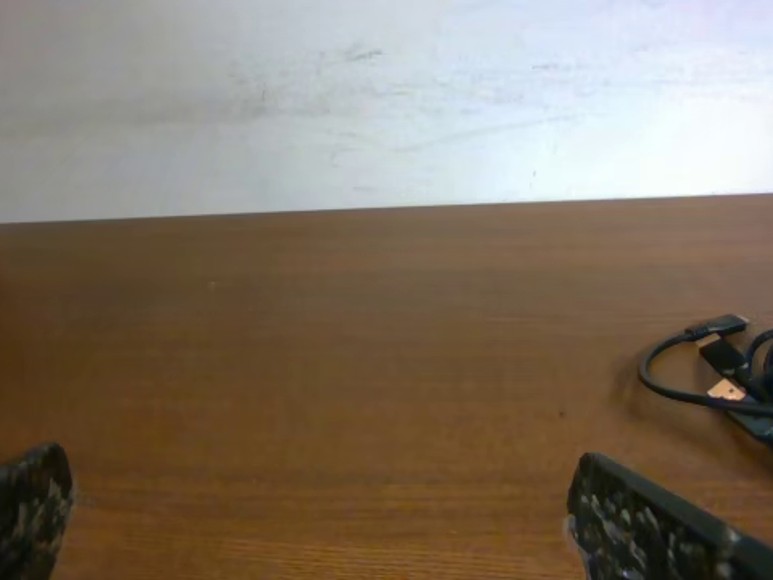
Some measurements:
* **the plug at (727, 389) distance along gripper axis:** 20 centimetres
* **the plug at (727, 389) left or right of hand:** Right
